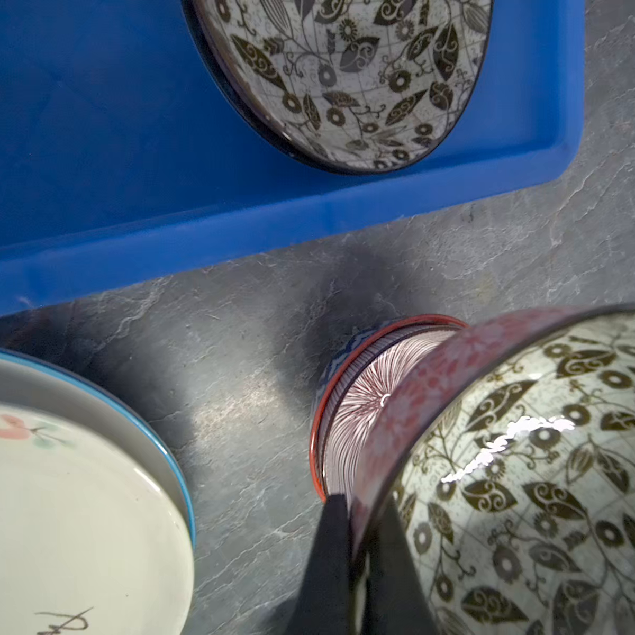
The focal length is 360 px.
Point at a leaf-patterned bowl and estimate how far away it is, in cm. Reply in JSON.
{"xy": [350, 78], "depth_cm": 16.4}
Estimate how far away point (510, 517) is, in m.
0.13
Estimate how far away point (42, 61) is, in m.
0.14
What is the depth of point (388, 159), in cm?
13.9
